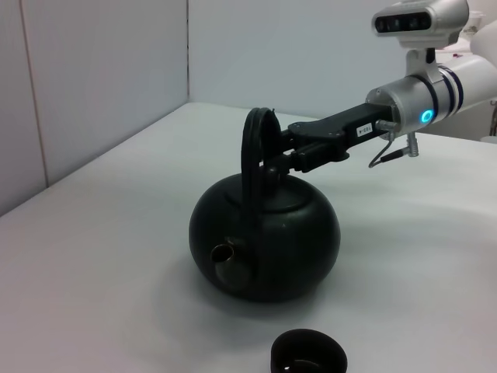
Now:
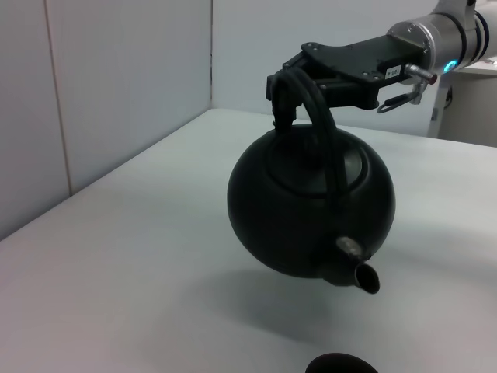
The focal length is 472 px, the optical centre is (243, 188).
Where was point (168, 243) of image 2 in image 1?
[143, 233]
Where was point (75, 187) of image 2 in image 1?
[52, 178]
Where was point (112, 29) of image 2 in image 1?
[88, 23]
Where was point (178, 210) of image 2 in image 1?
[154, 201]
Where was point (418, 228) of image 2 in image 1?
[385, 219]
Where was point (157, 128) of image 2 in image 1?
[134, 122]
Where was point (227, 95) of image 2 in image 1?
[204, 89]
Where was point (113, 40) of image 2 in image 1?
[90, 34]
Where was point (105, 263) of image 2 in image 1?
[81, 252]
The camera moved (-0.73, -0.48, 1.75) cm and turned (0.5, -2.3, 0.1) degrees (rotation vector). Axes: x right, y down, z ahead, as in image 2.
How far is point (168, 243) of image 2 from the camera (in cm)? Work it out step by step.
Same point in image 1: (143, 233)
Lens distortion: small
Corrected for the turn = (143, 233) rotated by (-0.5, 2.3, -0.1) degrees = (163, 237)
Shift in y = 237 - 243 = -6 px, too small to triangulate
Depth ≈ 49.1 cm
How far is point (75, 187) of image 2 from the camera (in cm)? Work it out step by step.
Same point in image 1: (52, 178)
Lens distortion: small
Corrected for the turn = (52, 178) rotated by (-0.5, 2.3, -0.1) degrees = (74, 183)
Shift in y = 183 - 187 = -4 px, too small to triangulate
Depth ≈ 58.8 cm
